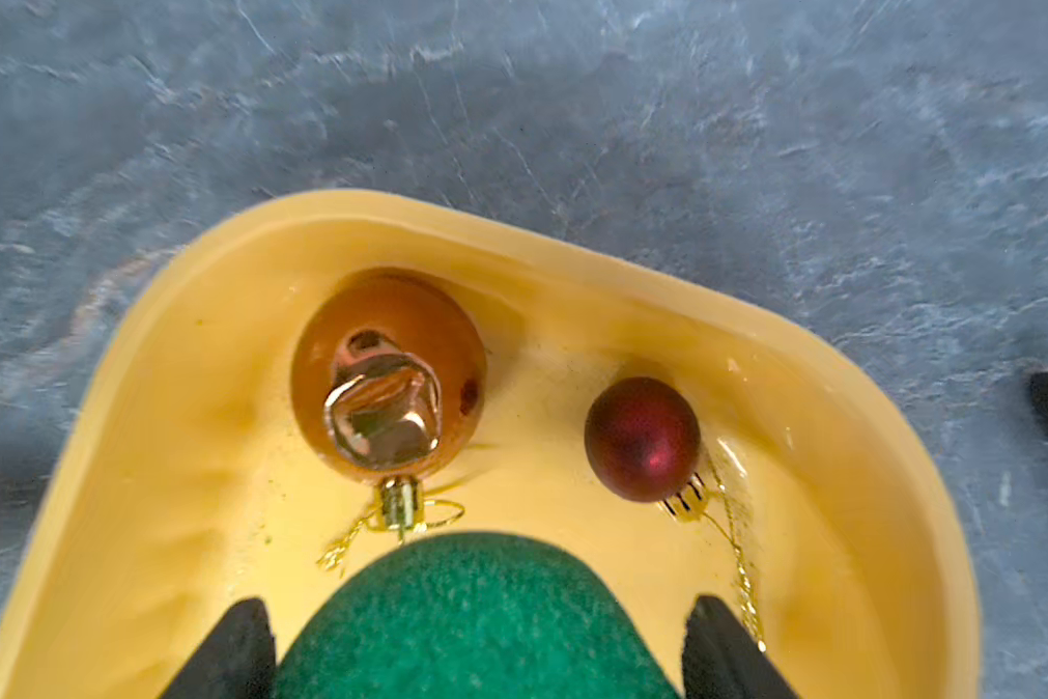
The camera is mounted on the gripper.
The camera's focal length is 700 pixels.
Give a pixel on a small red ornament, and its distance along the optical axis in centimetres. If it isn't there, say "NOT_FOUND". (643,441), 16.1 centimetres
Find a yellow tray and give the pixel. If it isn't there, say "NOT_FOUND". (173,411)
